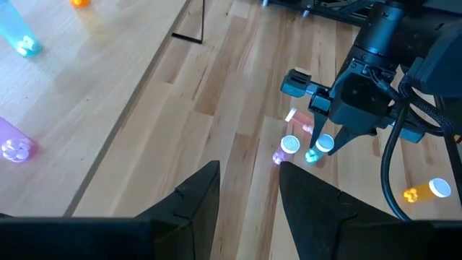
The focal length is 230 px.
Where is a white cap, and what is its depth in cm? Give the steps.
Location: (440, 187)
Edge pixels: (434, 193), (446, 181)
Size in the image = √((446 − 434)² + (193 − 181)²) = 17 px
Real size ≈ 2.5 cm
Distance = focal length × real size ÷ size in the image = 230 × 2.5 ÷ 17 = 33.8 cm
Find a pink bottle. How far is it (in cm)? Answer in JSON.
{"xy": [18, 145], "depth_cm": 18.5}
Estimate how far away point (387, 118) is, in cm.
26.0
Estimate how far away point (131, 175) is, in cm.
34.7
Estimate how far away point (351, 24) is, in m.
0.59
